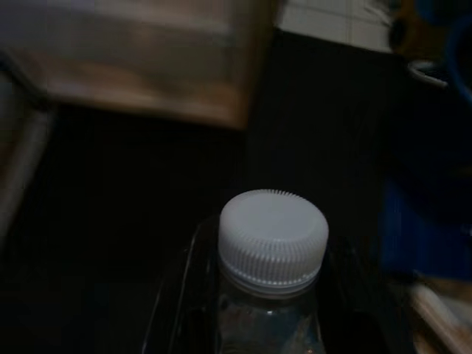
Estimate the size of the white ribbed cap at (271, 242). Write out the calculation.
Real span ≈ 2.6 cm
Endpoints: (219, 236), (324, 249)
Span in the image = √((324 − 219)² + (249 − 236)²) = 106 px
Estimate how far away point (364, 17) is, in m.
0.691
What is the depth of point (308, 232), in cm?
7.0
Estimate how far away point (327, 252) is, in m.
0.076
